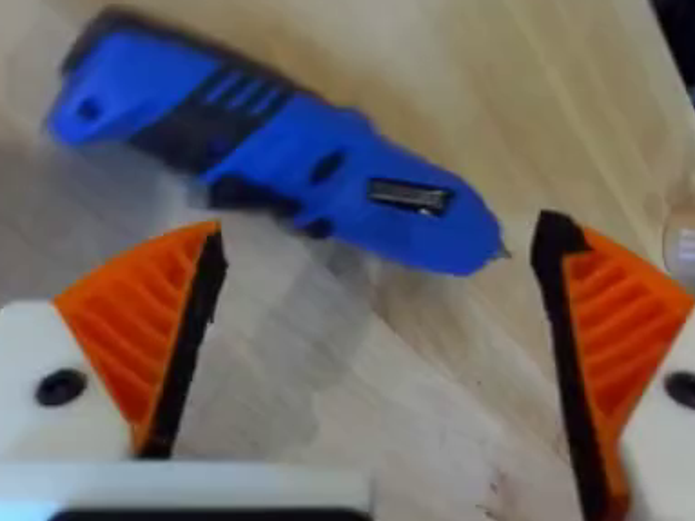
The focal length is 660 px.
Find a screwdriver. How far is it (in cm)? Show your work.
Pixel: (271, 147)
Endpoints: (263, 207), (310, 93)
Span in the image = √((310 - 263)² + (207 - 93)²) = 123 px
Physical span ≈ 4.6 cm
Depth = focal length · physical span / span in the image = 660 · 4.6 / 123 = 24.7 cm
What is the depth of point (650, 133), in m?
0.490
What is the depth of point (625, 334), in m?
0.139
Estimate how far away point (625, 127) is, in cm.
46.6
